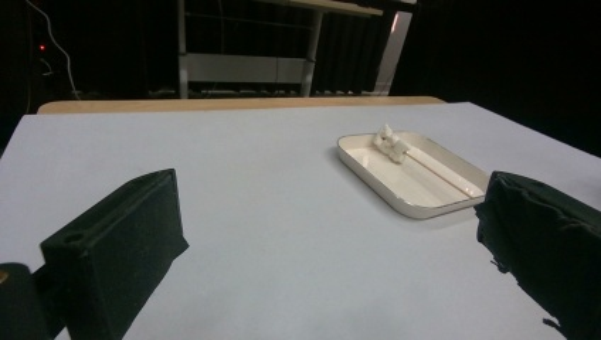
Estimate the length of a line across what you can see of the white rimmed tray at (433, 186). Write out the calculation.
Real size ≈ 15.4 cm
Edges: (349, 136), (466, 206)
Apparent size = √((466 - 349)² + (206 - 136)²) = 136 px
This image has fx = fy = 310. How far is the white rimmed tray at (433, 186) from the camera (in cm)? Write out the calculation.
Distance from the camera = focal length · real size / apparent size = 310 · 15.4 / 136 = 35.1 cm
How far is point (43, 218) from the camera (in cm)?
22.2
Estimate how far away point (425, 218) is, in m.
0.292
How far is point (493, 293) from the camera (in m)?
0.228
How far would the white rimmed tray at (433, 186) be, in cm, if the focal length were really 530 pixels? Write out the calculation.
Distance from the camera = focal length · real size / apparent size = 530 · 15.4 / 136 = 60.0 cm
